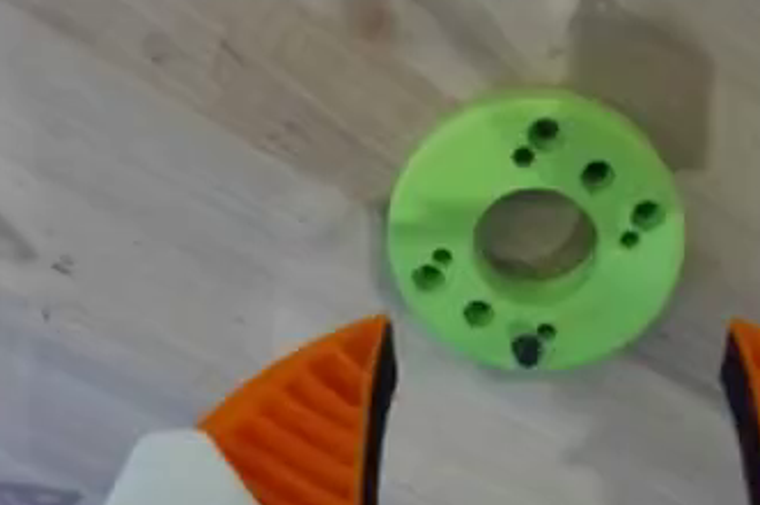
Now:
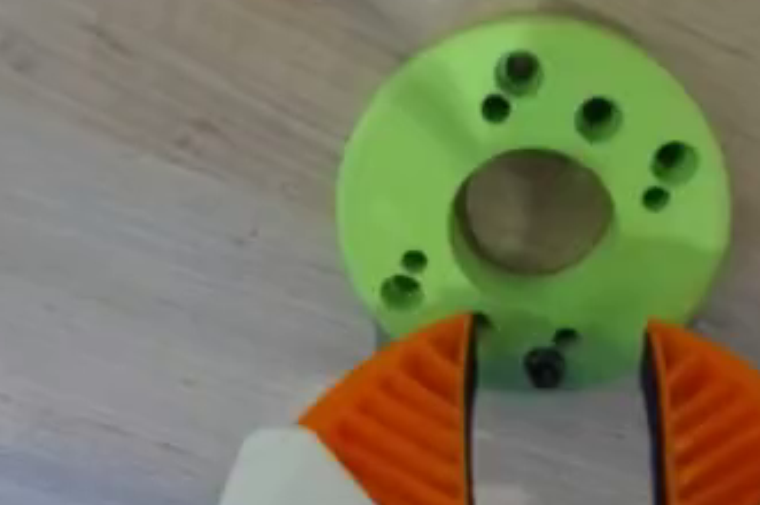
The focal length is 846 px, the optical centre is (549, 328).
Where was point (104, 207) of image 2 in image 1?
[200, 176]
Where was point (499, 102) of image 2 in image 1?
[527, 152]
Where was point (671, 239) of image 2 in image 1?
[636, 270]
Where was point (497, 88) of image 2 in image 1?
[526, 141]
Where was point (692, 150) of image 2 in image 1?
[662, 208]
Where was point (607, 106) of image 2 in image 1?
[605, 168]
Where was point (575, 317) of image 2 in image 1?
[554, 316]
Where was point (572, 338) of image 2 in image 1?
[550, 331]
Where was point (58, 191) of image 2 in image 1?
[166, 158]
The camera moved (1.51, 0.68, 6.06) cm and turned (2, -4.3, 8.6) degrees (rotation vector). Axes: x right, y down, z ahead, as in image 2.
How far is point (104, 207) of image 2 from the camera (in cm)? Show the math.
In image 1: (200, 176)
Lens distortion: small
Corrected for the turn = (200, 176) rotated by (-2, 4.3, -8.6) degrees = (258, 257)
Parallax in x = 258 - 104 = 154 px
Pixels from centre = 258 - 549 = -291 px
Depth = (focal length * move right - pixels from centre * move ahead) / parallax = (846 * 1.51 - (-291) * 6.06) / 154 = (1277.46 - (-1763.46)) / 154 = 3040.92 / 154 = 19.7 cm
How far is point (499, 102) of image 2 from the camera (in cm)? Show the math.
In image 1: (527, 152)
Lens distortion: small
Corrected for the turn = (527, 152) rotated by (-2, 4.3, -8.6) degrees = (567, 183)
Parallax in y = 183 - 102 = 81 px
Pixels from centre = 183 - 328 = -145 px
Depth = (focal length * move down - pixels from centre * move ahead) / parallax = (846 * 0.68 - (-145) * 6.06) / 81 = (575.28 - (-878.7)) / 81 = 1453.98 / 81 = 18.0 cm
